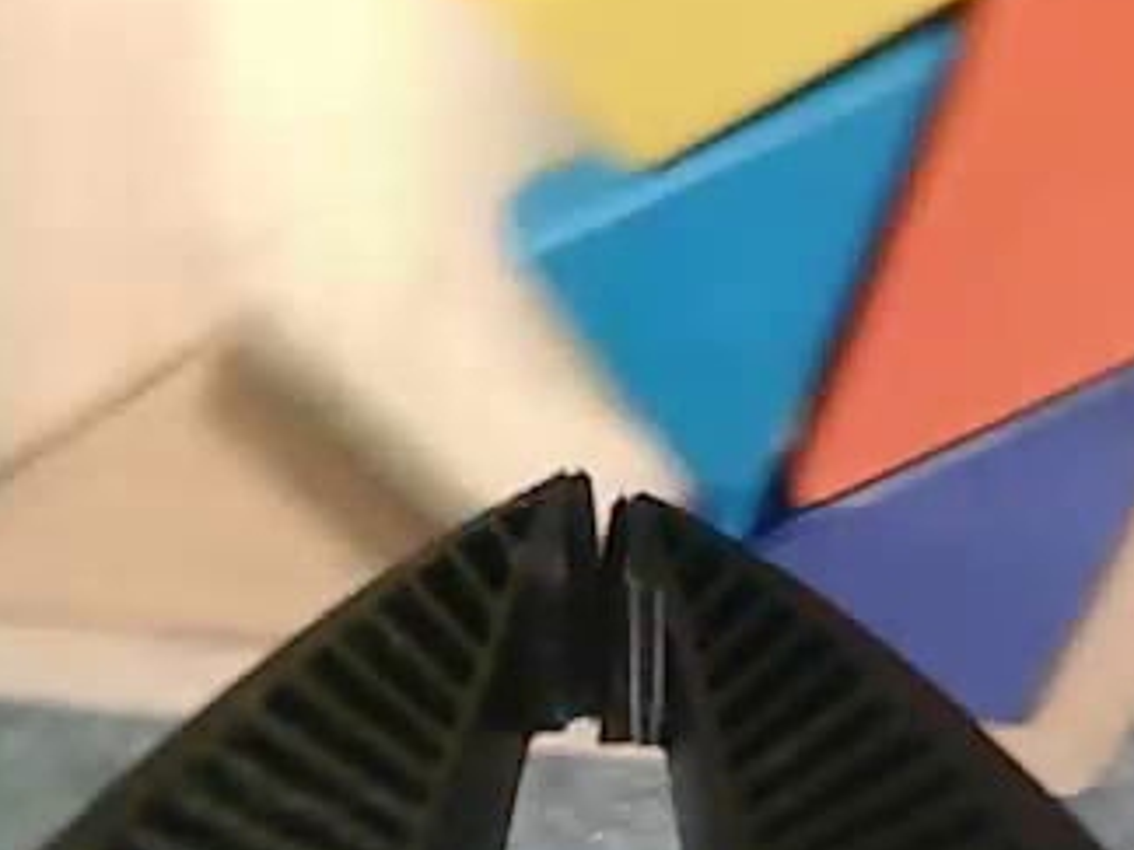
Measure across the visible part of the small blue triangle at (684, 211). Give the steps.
Real size ≈ 2.3 cm
Endpoints: (573, 164), (857, 284)
Size in the image = √((857 − 573)² + (284 − 164)²) = 308 px
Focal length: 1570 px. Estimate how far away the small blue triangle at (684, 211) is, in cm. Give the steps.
Depth = focal length × real size ÷ size in the image = 1570 × 2.3 ÷ 308 = 11.7 cm
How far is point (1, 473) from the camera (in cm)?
12.9
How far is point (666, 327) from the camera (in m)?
0.117
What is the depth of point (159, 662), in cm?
13.4
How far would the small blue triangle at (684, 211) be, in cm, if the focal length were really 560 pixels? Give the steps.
Depth = focal length × real size ÷ size in the image = 560 × 2.3 ÷ 308 = 4.2 cm
